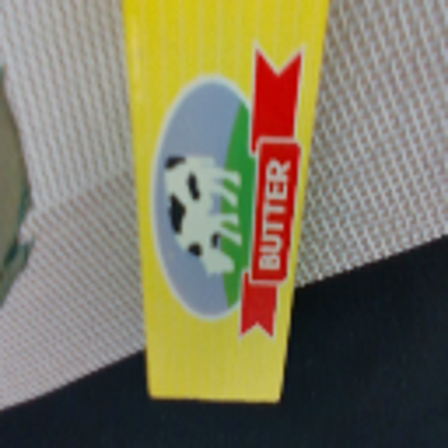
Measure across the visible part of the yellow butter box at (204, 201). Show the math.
Actual size ≈ 3.7 cm
Edges: (138, 201), (302, 201)
Size in the image = 302 - 138 = 164 px
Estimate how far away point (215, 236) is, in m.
0.100
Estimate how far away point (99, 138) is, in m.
0.117
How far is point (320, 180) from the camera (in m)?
0.124
